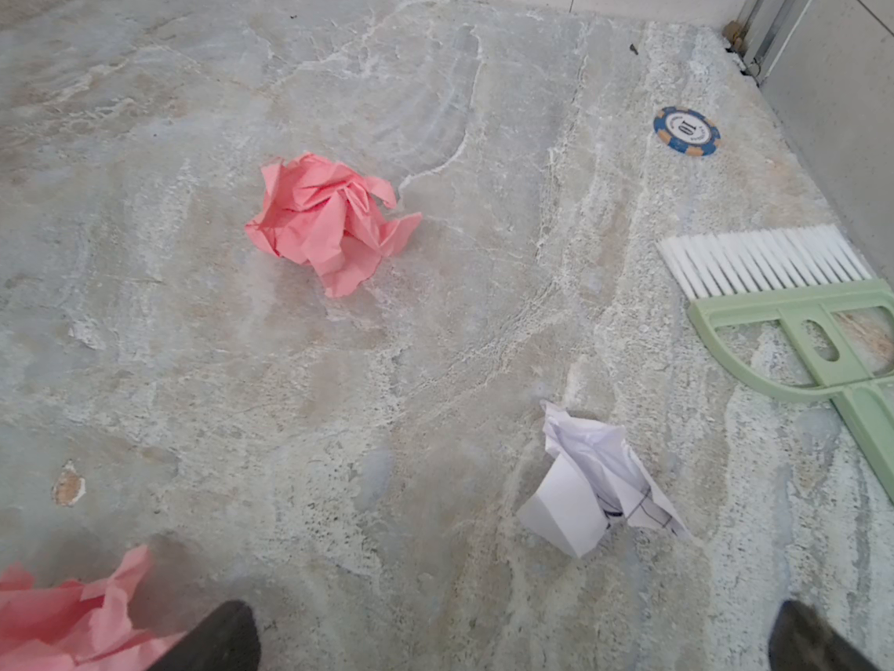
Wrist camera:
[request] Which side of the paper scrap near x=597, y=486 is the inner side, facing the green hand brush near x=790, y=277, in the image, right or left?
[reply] right
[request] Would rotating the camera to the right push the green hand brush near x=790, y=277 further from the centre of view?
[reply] no
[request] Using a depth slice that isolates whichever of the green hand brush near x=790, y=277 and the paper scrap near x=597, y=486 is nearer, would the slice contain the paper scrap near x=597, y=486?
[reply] yes
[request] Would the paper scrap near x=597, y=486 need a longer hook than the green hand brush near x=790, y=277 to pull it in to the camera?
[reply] no
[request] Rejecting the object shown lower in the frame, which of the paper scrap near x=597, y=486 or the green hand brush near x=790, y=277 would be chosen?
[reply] the green hand brush
